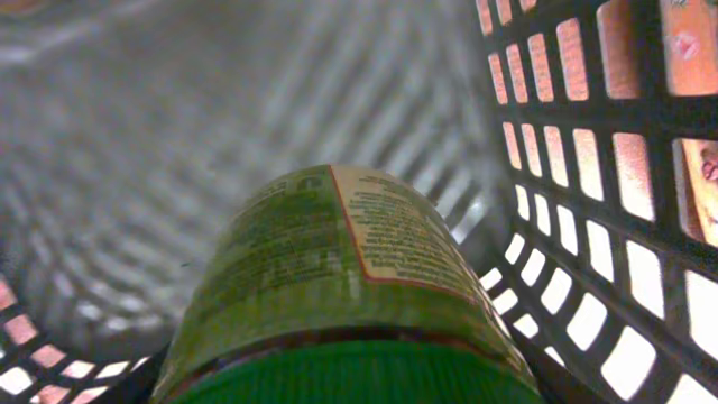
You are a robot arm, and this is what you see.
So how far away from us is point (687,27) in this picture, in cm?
7.8cm
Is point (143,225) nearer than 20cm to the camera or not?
No
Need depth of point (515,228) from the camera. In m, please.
0.211m
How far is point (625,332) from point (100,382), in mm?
317mm
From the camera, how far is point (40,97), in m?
0.240m
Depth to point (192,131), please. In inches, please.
9.3in
